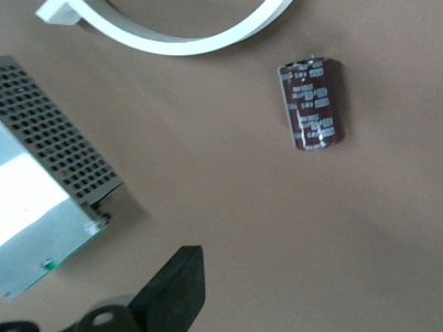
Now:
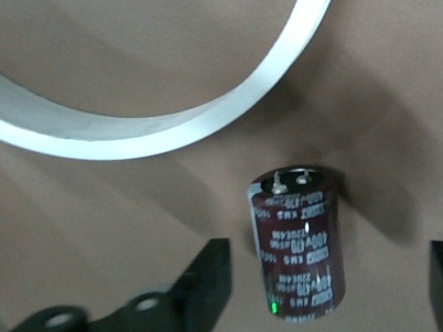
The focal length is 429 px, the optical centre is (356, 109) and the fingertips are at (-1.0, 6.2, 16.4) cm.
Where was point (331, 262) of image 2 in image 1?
[332, 109]
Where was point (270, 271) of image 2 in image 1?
[294, 116]
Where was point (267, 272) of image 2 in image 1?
[292, 118]
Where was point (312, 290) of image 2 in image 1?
[320, 126]
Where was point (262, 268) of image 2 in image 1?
[289, 117]
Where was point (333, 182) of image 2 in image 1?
[330, 61]
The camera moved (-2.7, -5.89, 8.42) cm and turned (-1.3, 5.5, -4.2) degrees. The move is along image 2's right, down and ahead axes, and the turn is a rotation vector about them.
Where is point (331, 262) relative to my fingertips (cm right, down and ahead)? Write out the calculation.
Same point in image 1: (332, 109)
Lens distortion: small
With the camera's turn undone = (332, 109) rotated by (1.3, -5.5, 4.2) degrees = (291, 96)
Shift in y = 96 - 262 = -166 px
Pixels from centre = 96 - 109 = -13 px
Depth = (focal length * move down - pixels from centre * move ahead) / shift = (429 * (-5.89) - (-13) * 8.42) / (-166) = (-2526.81 - (-109.46)) / (-166) = -2417.35 / (-166) = 14.6 cm
Right of the camera = (x - centre x) * depth / focal length = (331 - 356) * 14.6 / 429 = -0.9 cm
Down from the camera = (y - centre y) * depth / focal length = (262 - 109) * 14.6 / 429 = 5.2 cm
Offset = (right, down, depth) - fingertips = (-0.9, 5.2, 14.6) - (-1.0, 6.2, 16.4) = (0.1, -1.0, -1.8) cm
If I closed now, would that point be between the fingertips? maybe
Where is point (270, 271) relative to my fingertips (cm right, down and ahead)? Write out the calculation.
Same point in image 1: (294, 116)
Lens distortion: small
With the camera's turn undone = (294, 116) rotated by (1.3, -5.5, 4.2) degrees = (251, 100)
Shift in y = 100 - 271 = -171 px
Pixels from centre = 100 - 109 = -9 px
Depth = (focal length * move down - pixels from centre * move ahead) / shift = (429 * (-5.89) - (-9) * 8.42) / (-171) = (-2526.81 - (-75.78)) / (-171) = -2451.03 / (-171) = 14.3 cm
Right of the camera = (x - centre x) * depth / focal length = (270 - 356) * 14.3 / 429 = -2.9 cm
Down from the camera = (y - centre y) * depth / focal length = (271 - 109) * 14.3 / 429 = 5.4 cm
Offset = (right, down, depth) - fingertips = (-2.9, 5.4, 14.3) - (-1.0, 6.2, 16.4) = (-1.9, -0.8, -2.1) cm
If I closed now, would that point be between the fingertips? yes
